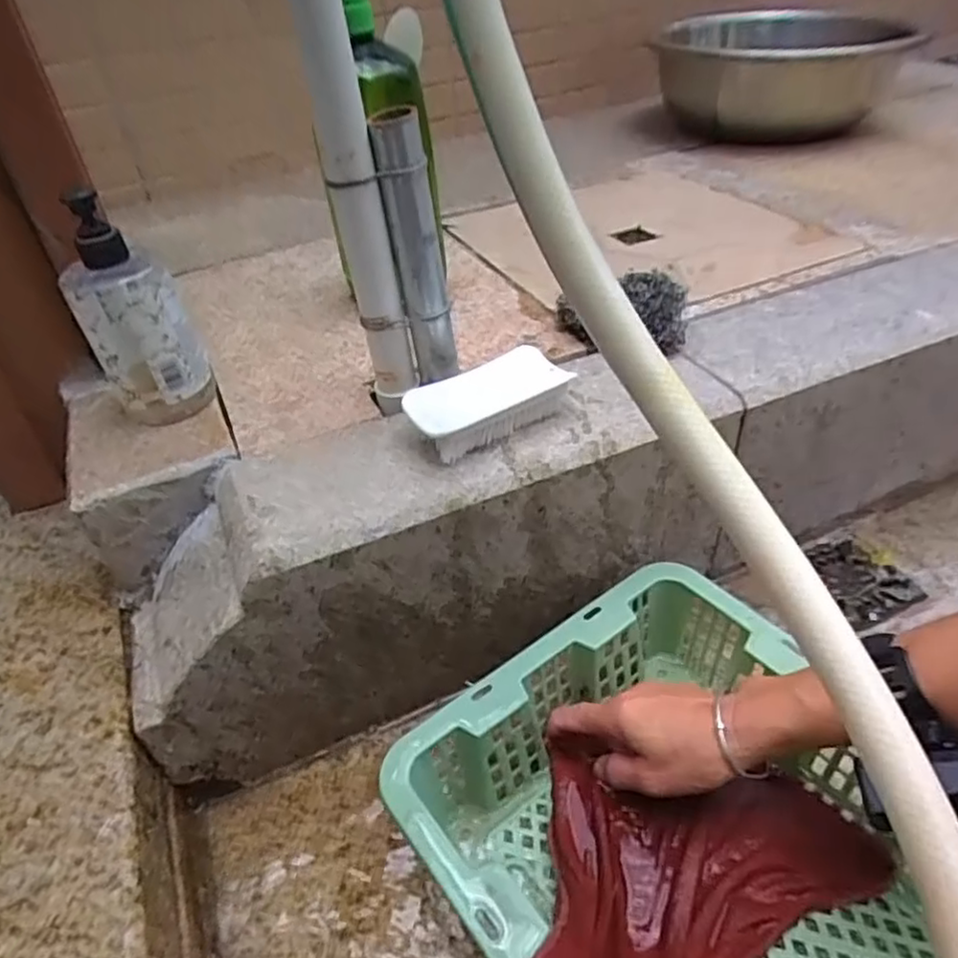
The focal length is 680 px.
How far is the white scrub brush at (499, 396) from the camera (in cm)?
49.1
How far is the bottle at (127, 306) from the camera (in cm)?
49.1
